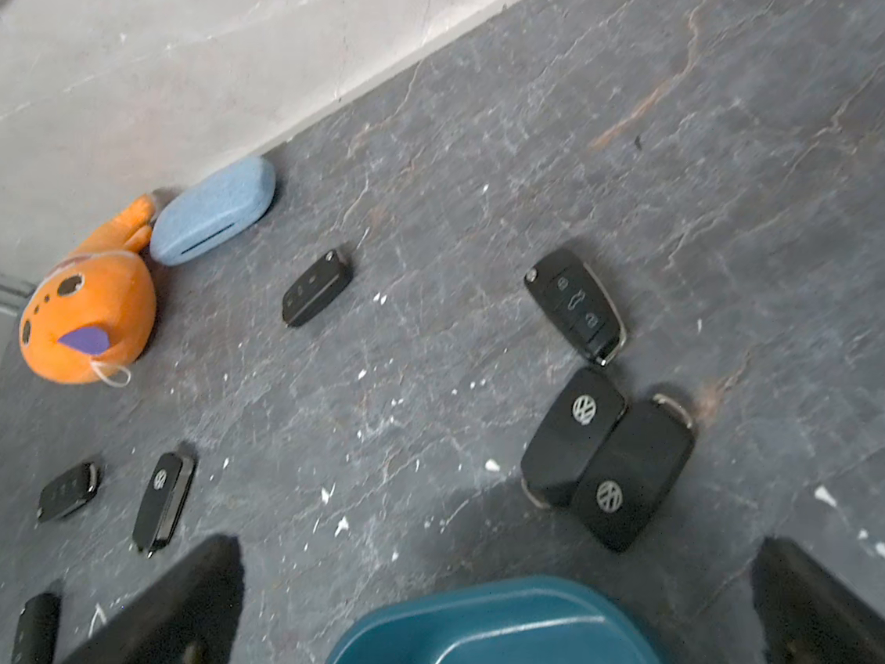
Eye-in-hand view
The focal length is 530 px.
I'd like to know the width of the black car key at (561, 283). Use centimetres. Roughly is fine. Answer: 3
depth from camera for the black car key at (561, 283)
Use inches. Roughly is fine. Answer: 12
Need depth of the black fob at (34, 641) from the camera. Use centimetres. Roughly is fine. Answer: 42
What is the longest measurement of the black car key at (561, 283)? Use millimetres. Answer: 68
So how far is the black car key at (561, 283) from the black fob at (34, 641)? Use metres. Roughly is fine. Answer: 0.50
